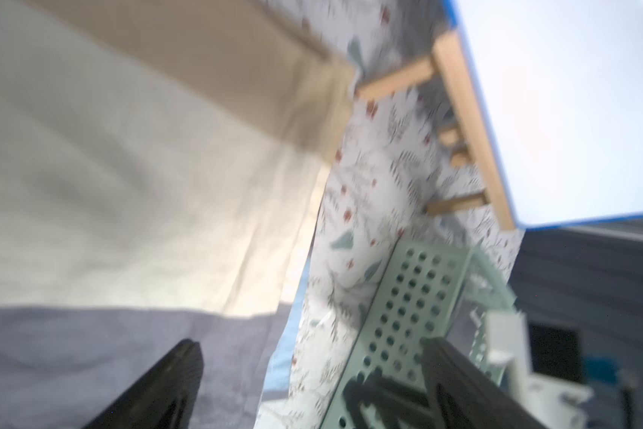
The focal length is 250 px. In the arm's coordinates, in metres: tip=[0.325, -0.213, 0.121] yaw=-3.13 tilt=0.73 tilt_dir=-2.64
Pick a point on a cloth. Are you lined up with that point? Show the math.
Cloth: pixel (104, 196)
Going straight down, the gripper lands at: (218, 268)
Gap right in the image ≈ -0.056 m
Gap up in the image ≈ 0.049 m
Image right, in the arm's axes = (cos(yaw), sin(yaw)) = (cos(-3.13), sin(-3.13)) = (-1.000, -0.012)
Image up, in the arm's axes = (-sin(yaw), cos(yaw)) = (0.012, -1.000)
Move = gap right × image right + gap up × image up = -0.056 × (-1.000, -0.012) + 0.049 × (0.012, -1.000) = (0.057, -0.048) m
Target = tip + move = (0.325, -0.213) + (0.057, -0.048) = (0.382, -0.261) m
Length of the move = √(0.057² + (-0.048)²) = 0.075 m
Lined up (within 0.02 m)? 0.075 ≥ 0.02, so no
